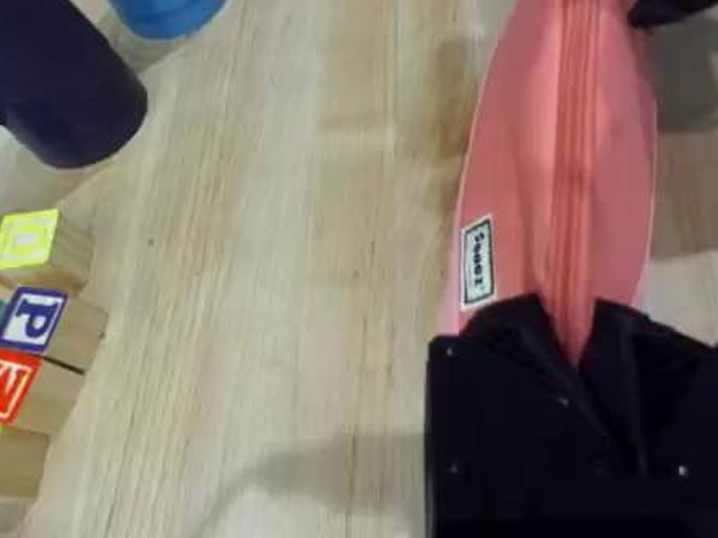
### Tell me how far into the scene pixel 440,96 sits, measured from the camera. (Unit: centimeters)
The camera is 32.8 cm from pixel 440,96.

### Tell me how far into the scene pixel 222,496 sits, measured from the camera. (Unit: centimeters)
The camera is 26.1 cm from pixel 222,496.

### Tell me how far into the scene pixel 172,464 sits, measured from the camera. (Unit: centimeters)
The camera is 27.2 cm from pixel 172,464.

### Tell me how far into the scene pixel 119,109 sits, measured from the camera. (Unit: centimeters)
The camera is 35.0 cm from pixel 119,109.

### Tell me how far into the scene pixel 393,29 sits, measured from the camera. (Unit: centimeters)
The camera is 35.6 cm from pixel 393,29.

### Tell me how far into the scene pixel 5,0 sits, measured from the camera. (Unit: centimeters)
The camera is 28.8 cm from pixel 5,0.

